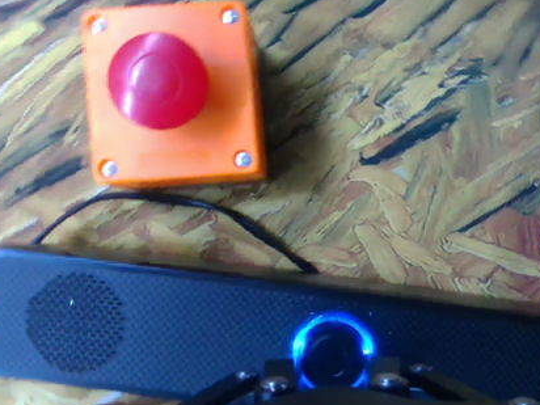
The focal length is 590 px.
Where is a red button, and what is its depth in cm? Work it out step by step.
Pixel: (156, 71)
Edge pixels: (109, 81), (207, 81)
Size in pixels = 207 - 109 = 98 px
Real size ≈ 3.8 cm
Distance from the camera = focal length * real size / size in pixels = 590 * 3.8 / 98 = 22.9 cm
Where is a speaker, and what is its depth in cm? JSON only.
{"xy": [100, 321], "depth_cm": 26.5}
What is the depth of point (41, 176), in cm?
31.8
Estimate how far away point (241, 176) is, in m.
0.268
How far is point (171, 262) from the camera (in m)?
0.277
